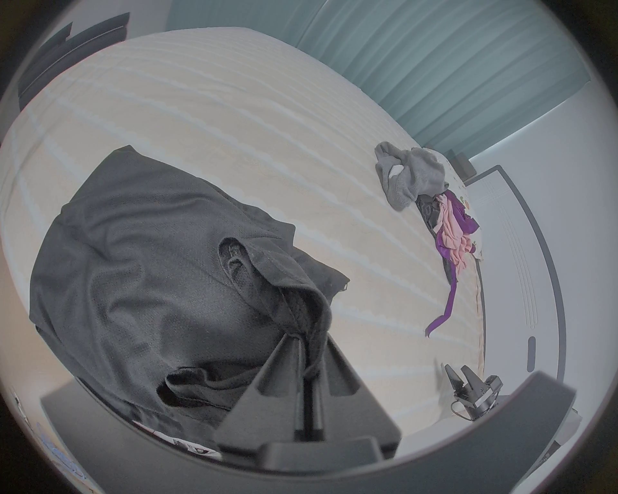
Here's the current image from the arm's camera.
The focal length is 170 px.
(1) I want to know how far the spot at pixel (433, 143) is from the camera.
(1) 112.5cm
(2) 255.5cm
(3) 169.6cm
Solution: 1
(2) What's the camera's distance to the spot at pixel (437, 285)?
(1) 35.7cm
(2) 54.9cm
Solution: 1
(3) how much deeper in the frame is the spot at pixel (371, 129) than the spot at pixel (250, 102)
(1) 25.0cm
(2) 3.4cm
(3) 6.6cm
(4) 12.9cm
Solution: 1
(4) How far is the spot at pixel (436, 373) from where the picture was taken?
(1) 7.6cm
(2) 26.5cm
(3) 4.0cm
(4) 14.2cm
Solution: 2
